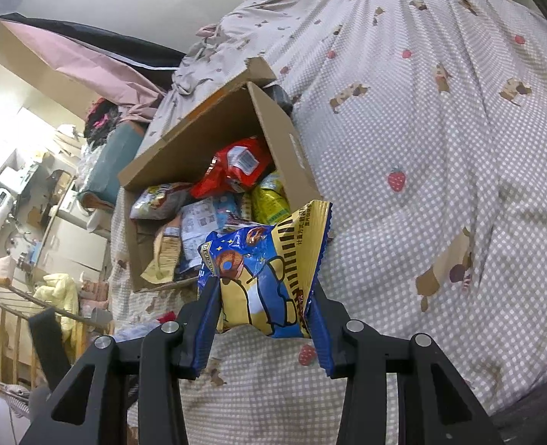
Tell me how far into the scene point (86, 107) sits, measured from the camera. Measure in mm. 1103
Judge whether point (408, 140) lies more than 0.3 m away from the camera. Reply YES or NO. NO.
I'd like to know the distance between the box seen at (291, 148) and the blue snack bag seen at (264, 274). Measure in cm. 18.2
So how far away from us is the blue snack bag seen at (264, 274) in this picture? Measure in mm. 103
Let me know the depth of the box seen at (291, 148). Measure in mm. 250
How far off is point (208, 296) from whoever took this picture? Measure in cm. 9.5
